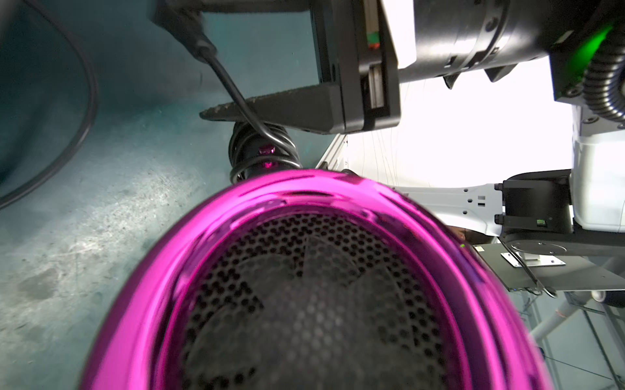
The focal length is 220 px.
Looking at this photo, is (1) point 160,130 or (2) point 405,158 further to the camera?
(2) point 405,158

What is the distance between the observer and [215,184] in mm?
254

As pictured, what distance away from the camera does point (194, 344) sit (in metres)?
0.04

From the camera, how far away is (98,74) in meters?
0.15

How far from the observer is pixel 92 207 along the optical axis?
0.16 metres

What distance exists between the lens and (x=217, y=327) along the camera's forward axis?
50 mm

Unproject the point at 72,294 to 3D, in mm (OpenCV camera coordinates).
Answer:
(-165, 70, 153)

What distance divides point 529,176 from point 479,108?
30.9 centimetres

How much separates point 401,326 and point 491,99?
0.67 m

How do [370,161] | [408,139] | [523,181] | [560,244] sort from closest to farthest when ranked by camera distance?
[560,244] → [523,181] → [408,139] → [370,161]

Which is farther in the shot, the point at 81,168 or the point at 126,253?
the point at 126,253

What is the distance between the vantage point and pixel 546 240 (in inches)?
11.18

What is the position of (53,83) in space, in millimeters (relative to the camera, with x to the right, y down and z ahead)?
(-154, -59, 132)

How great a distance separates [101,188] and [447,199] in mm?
438

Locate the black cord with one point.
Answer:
[270,136]

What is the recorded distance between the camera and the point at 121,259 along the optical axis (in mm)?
177

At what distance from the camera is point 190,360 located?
0.04m

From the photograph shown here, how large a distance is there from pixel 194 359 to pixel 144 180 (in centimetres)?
18.6
